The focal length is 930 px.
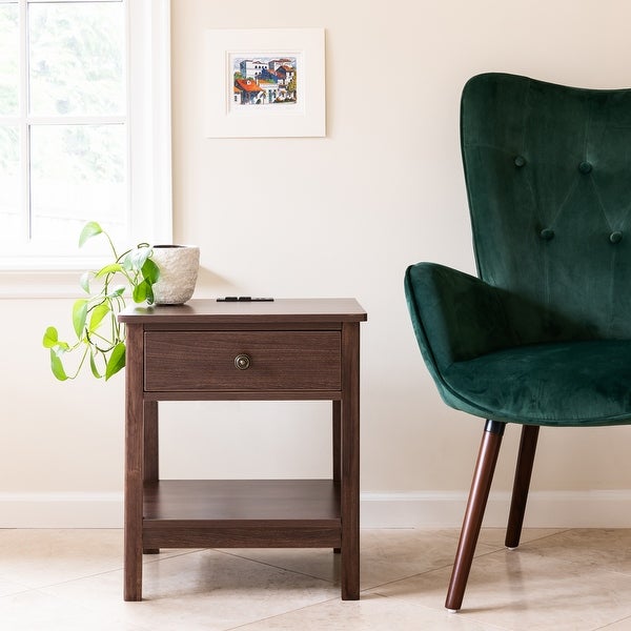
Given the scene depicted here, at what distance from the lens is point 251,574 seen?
194cm

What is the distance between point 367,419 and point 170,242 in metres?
0.64

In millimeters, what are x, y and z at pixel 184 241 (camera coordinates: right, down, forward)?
(-317, -179, 2260)

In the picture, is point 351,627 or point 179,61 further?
point 179,61

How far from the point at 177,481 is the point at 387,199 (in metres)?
0.83

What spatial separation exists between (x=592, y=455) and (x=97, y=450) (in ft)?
4.01

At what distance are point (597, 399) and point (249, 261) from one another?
97 centimetres

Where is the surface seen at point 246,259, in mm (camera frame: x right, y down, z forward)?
(-167, -136, 2266)

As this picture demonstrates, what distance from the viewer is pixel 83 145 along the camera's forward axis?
2.34 metres

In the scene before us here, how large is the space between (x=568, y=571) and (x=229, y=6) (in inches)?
58.6

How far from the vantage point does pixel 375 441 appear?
2301 mm

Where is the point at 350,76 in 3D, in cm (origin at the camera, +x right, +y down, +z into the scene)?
(8, -57, 223)

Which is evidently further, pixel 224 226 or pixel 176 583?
pixel 224 226

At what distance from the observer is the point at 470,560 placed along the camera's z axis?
173 cm

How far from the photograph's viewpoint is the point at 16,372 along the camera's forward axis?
2293 millimetres

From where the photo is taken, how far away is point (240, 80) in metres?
2.22

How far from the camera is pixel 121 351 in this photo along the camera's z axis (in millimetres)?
2094

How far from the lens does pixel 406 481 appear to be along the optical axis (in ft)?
7.56

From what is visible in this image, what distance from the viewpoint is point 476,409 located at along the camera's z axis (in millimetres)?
1673

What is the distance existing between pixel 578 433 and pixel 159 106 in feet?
4.25

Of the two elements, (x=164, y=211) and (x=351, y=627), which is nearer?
(x=351, y=627)
